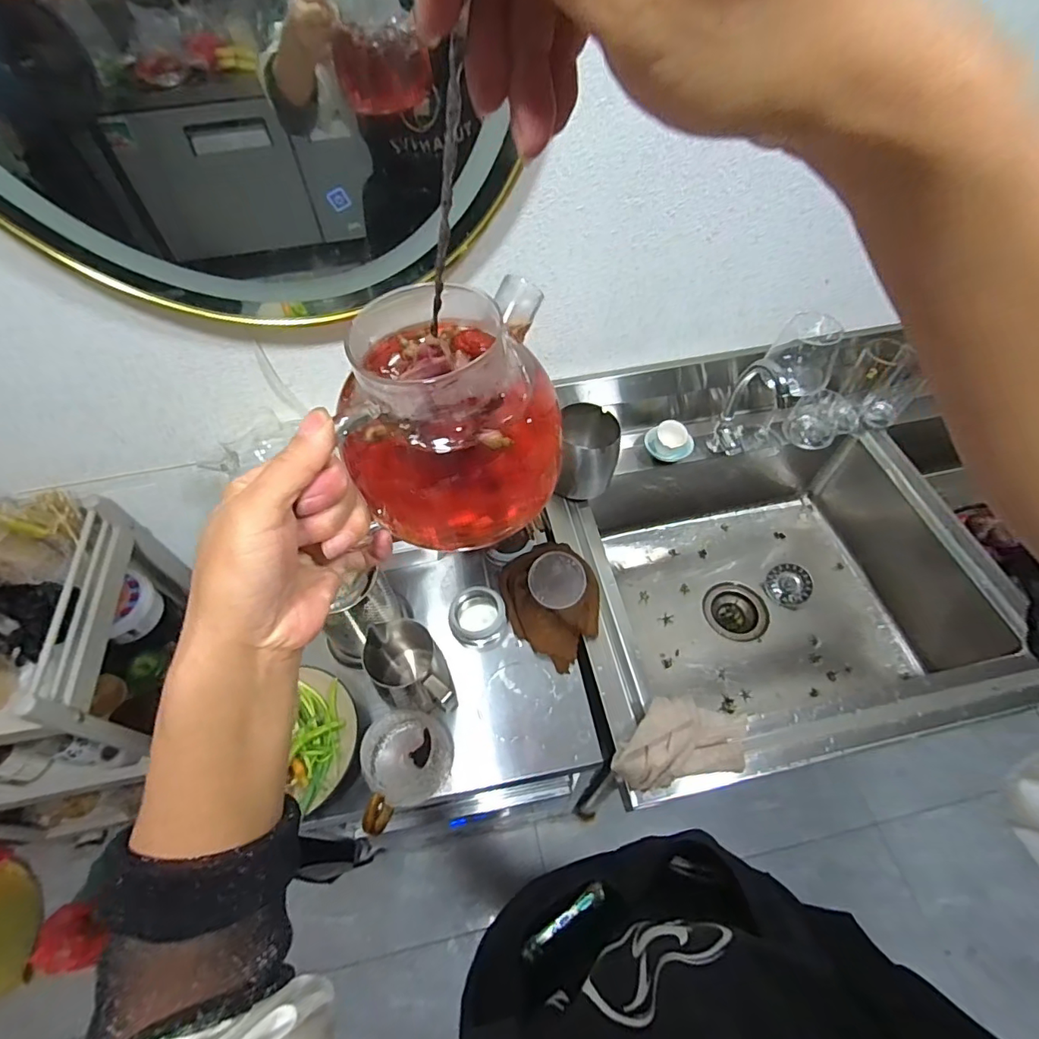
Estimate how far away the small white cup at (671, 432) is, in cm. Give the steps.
Opposite edges: (656, 435), (690, 436)
True span ≈ 5.6 cm
Apparent span = √((690 − 656)² + (436 − 435)²) = 34 px
Focal length ≈ 510 px
Depth = focal length × true span ÷ apparent span = 510 × 5.6 ÷ 34 = 84.0 cm
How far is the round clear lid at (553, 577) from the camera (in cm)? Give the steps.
Opposite edges: (557, 550), (557, 611)
True span ≈ 8.5 cm
Apparent span = 611 − 550 = 61 px
Depth = focal length × true span ÷ apparent span = 510 × 8.5 ÷ 61 = 71.1 cm
